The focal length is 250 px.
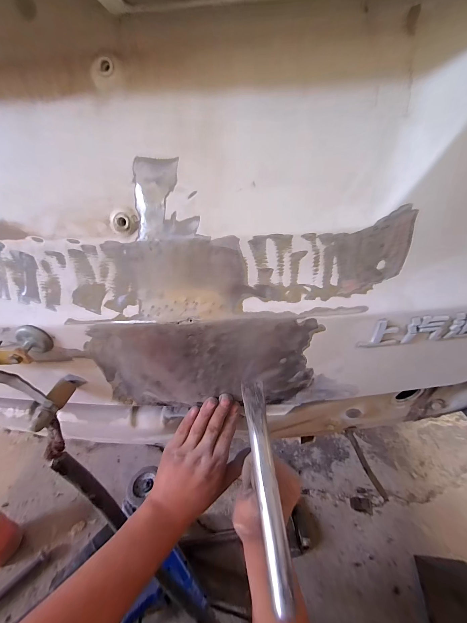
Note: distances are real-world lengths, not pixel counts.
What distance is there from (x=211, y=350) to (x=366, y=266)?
0.167 m

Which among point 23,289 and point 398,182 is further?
point 23,289

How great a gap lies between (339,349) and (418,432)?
0.885 m

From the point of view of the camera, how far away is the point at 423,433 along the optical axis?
0.869 metres

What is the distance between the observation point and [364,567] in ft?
1.969

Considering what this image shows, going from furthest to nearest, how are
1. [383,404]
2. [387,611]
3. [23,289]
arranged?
[387,611] → [383,404] → [23,289]

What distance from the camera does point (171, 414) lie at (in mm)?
347

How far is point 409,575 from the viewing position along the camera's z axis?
583mm

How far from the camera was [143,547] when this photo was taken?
10.89 inches

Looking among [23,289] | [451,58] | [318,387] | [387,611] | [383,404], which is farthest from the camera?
[387,611]

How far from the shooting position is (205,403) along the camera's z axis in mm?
308

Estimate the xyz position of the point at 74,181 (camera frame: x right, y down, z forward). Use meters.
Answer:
(-0.135, -0.111, 0.211)

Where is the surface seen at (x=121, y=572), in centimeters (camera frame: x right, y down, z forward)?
(-11.2, 25.9, 26.0)

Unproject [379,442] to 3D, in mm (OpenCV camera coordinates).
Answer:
(483, 431, 849)

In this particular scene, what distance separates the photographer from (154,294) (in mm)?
240

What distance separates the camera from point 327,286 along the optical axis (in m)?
0.235

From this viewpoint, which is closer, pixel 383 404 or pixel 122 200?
pixel 122 200

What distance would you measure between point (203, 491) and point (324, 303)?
27.4 centimetres

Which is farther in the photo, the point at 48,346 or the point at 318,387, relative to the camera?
the point at 318,387

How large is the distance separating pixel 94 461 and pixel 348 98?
42.07 inches

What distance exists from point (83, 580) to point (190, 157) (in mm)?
405

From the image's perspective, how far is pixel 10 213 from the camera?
0.223 metres

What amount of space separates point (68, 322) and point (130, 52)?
23.5cm
